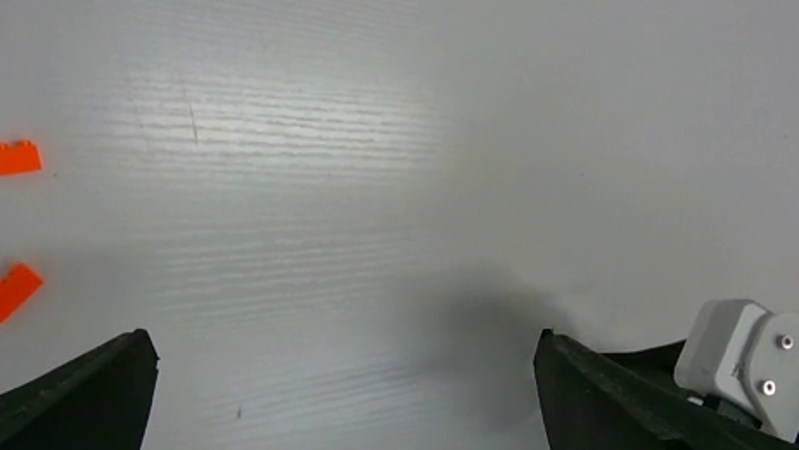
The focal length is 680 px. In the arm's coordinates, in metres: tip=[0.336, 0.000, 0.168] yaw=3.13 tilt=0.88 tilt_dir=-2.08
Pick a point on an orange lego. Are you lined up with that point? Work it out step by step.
Orange lego: pixel (14, 288)
Going straight down, the gripper lands at: (167, 266)
Error right in the image ~ -0.059 m
Error up in the image ~ -0.003 m
Image right, in the arm's axes = (cos(yaw), sin(yaw)) = (cos(3.13), sin(3.13)) = (-1.000, 0.012)
Image up, in the arm's axes = (-sin(yaw), cos(yaw)) = (-0.012, -1.000)
Move = error right * image right + error up * image up = -0.059 * (-1.000, 0.012) + (-0.003) * (-0.012, -1.000) = (0.059, 0.002) m
New position = tip + move = (0.336, 0.000) + (0.059, 0.002) = (0.395, 0.002) m
Length of the move = sqrt(0.059**2 + 0.002**2) = 0.059 m
Lined up (within 0.02 m)? 0.059 >= 0.02, so no
